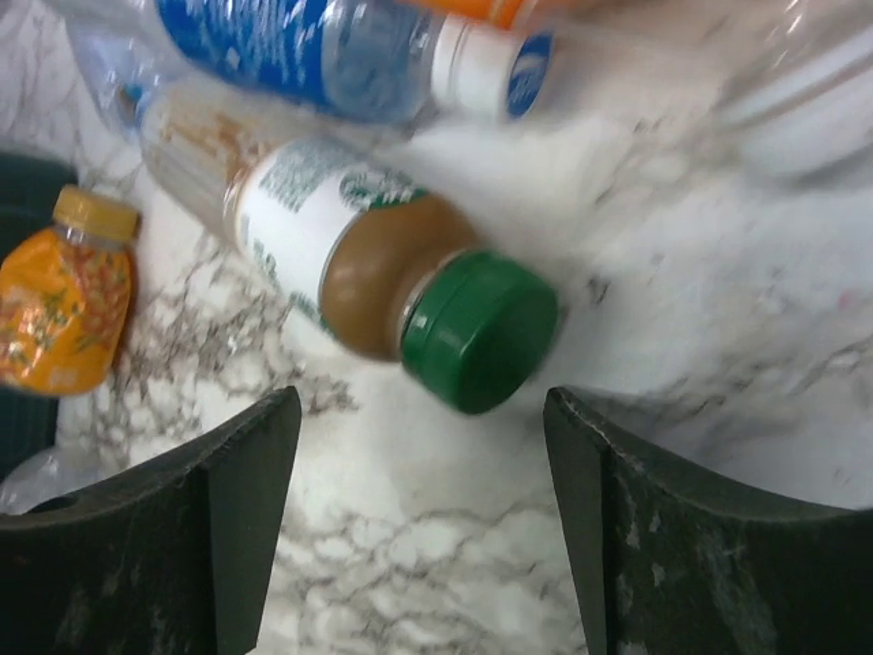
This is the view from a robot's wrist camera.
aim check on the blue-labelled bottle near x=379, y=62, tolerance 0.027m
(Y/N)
N
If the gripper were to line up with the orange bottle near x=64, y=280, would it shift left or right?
left
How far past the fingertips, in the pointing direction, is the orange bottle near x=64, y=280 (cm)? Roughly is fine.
13cm
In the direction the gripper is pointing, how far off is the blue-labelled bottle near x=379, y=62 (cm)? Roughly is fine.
7cm
